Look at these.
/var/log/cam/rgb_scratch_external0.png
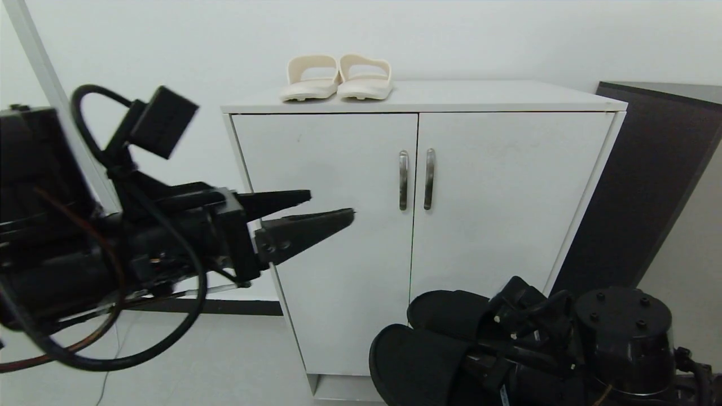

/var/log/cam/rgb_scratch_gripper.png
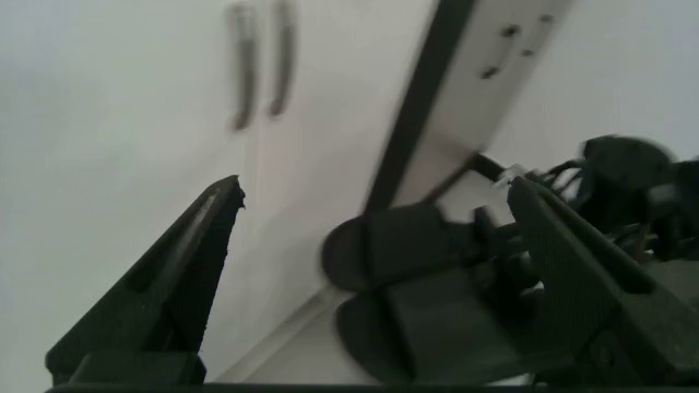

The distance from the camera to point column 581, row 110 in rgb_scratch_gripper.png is 94.2 cm.
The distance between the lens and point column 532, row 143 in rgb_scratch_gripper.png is 106.6 cm.
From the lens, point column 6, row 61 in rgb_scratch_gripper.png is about 17.8 cm away.
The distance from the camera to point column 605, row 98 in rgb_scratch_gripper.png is 89.6 cm.
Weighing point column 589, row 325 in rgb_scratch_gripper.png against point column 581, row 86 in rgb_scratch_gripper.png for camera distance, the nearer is point column 589, row 325 in rgb_scratch_gripper.png.
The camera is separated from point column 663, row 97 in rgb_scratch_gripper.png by 81.9 cm.
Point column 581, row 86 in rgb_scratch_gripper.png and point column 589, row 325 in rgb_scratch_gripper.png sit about 106.2 cm from each other.
